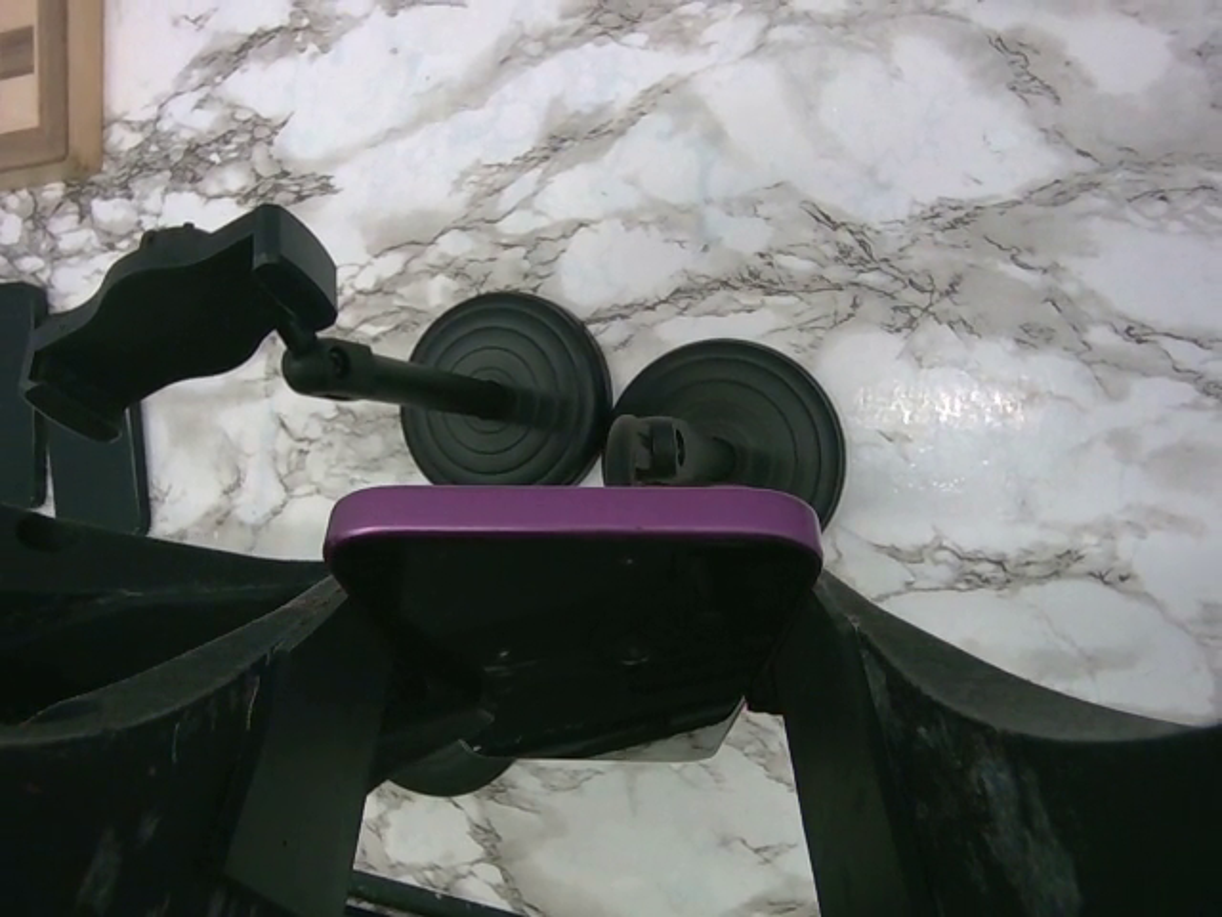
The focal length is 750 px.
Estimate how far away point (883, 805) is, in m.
0.082
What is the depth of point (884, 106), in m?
0.336
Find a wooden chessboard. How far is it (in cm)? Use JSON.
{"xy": [48, 37], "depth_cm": 45.0}
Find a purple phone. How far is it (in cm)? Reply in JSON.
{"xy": [608, 619], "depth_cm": 12.2}
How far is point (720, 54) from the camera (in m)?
0.358
